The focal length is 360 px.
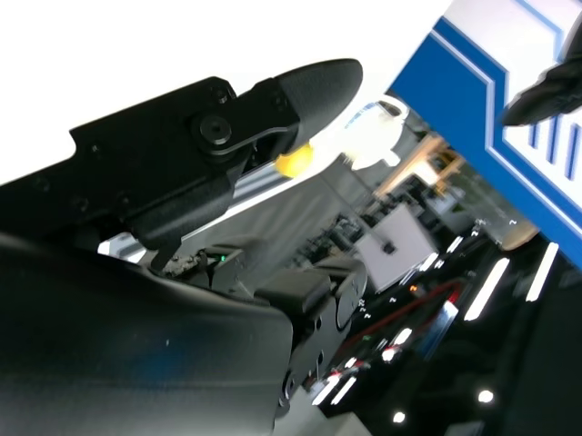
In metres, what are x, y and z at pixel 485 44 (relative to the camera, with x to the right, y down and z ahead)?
(0.545, -0.503, 1.009)

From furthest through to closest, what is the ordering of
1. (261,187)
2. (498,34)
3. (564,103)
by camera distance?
(498,34), (261,187), (564,103)

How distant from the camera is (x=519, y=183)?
1097 mm

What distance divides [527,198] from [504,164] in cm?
12.6

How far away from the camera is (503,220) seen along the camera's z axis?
1.503 meters

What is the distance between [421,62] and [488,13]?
0.227 meters

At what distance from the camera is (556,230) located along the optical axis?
1.082 metres

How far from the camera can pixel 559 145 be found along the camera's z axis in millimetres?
978

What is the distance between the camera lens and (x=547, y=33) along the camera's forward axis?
2.941 ft

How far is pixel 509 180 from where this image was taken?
3.656 feet

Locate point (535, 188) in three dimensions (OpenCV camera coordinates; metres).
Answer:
(0.730, -0.097, 1.073)

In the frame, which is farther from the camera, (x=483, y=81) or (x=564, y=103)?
(x=483, y=81)

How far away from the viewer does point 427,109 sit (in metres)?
1.207

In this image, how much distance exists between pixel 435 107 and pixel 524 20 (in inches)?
12.92

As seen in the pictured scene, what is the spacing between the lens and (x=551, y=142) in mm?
987

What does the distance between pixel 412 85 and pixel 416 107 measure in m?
0.074

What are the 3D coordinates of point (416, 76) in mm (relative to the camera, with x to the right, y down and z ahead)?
(410, -479, 1186)

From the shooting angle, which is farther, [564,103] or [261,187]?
[261,187]

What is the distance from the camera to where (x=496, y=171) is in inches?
44.55

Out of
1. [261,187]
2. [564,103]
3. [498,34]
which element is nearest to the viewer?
[564,103]

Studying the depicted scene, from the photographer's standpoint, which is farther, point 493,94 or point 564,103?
point 493,94

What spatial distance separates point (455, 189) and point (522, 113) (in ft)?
4.755
